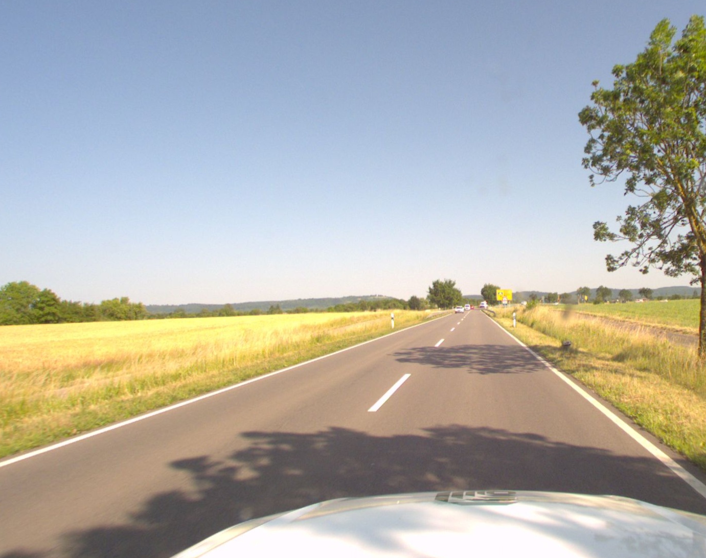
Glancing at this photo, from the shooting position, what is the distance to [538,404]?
7.10m

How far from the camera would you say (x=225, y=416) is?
7658 millimetres

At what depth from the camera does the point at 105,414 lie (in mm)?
8226

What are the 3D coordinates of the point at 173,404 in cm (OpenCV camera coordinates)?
(-284, 207, 905)

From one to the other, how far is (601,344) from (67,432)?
643 inches

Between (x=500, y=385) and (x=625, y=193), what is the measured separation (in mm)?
5808

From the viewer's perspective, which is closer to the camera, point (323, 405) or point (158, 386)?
point (323, 405)

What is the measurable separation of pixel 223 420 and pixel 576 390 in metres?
5.68

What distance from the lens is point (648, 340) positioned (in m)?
14.0

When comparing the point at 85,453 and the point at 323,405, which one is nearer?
the point at 85,453

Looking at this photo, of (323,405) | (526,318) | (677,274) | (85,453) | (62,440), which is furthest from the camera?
(526,318)

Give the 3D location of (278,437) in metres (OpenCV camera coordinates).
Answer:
(-0.84, 1.89, 6.25)

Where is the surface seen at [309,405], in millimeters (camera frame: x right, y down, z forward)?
(-628, 1990, 8153)

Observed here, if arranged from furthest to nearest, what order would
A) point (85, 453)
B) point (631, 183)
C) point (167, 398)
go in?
point (631, 183), point (167, 398), point (85, 453)

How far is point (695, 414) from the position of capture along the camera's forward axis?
18.6 feet

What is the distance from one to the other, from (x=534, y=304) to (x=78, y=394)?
45110 millimetres

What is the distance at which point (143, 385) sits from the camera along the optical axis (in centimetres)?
1211

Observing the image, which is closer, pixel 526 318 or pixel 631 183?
pixel 631 183

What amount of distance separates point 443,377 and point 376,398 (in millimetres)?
2500

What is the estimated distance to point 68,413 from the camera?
27.5ft

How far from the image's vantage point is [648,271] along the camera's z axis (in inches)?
468

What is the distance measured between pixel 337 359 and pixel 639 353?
8956 mm

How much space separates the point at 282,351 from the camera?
19.3 m
